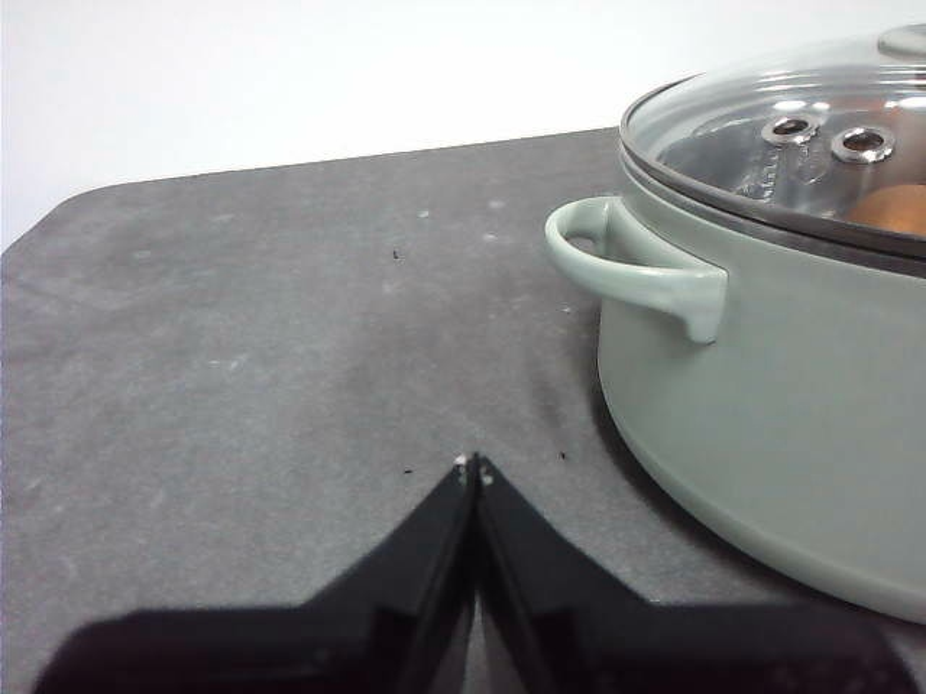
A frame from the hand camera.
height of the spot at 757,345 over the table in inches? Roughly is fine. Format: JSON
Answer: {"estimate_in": 4}
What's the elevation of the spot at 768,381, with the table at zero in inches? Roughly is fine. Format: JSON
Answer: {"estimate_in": 4}
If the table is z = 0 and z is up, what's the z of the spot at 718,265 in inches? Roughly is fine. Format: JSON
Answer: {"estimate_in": 5}
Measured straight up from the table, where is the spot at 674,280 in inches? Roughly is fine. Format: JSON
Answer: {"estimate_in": 5}
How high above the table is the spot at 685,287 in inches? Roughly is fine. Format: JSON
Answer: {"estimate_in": 5}
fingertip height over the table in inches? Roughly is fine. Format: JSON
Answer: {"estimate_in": 5}
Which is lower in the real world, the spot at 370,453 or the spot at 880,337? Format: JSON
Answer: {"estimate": "spot at 370,453"}
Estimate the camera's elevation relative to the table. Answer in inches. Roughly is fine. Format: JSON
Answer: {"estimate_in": 8}
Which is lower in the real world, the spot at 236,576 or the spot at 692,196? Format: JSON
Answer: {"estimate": "spot at 236,576"}
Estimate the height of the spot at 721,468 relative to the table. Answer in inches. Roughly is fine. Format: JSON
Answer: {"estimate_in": 2}
